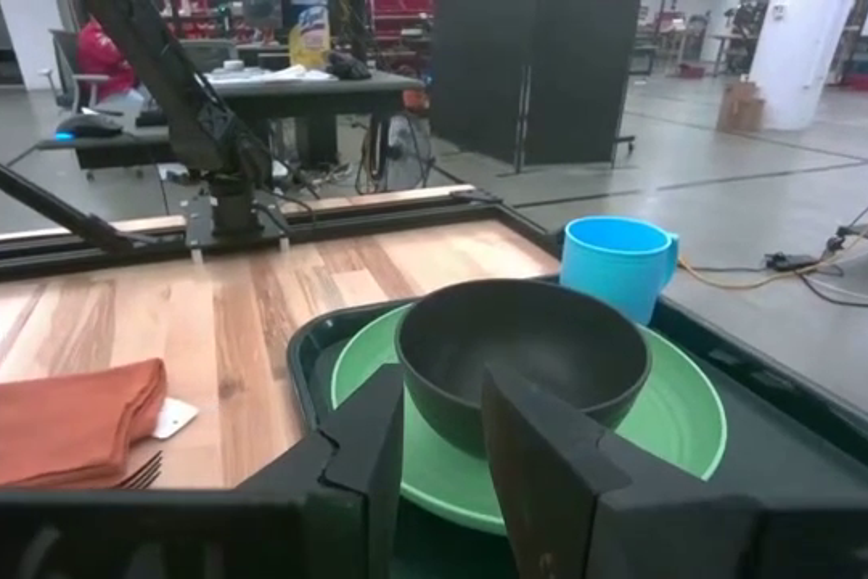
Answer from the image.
### Left or right of the gripper: the orange napkin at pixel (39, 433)? Use a full sentence.
Horizontally, the orange napkin is offset from the gripper to the left.

### what is distance of the orange napkin to the camera
Use a full sentence.
The z-distance from the camera to the orange napkin is 0.353 meters.

### Vertically, in the tool's frame, how far is it from the tool tip's line to the orange napkin? Use a full sentence.
In the end effector frame, the vertical misalignment between the approach axis and the orange napkin is 0.160 meters down.

